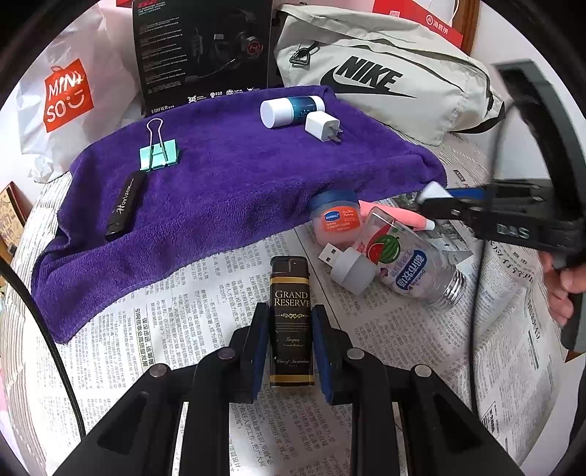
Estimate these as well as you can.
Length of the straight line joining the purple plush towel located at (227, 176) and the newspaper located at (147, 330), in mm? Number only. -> 139
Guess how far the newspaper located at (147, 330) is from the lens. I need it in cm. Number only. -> 11.3
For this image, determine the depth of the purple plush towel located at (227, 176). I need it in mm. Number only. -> 183
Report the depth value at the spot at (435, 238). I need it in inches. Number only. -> 6.7
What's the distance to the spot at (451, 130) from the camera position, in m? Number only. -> 0.257
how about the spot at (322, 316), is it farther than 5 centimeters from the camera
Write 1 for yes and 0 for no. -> 1
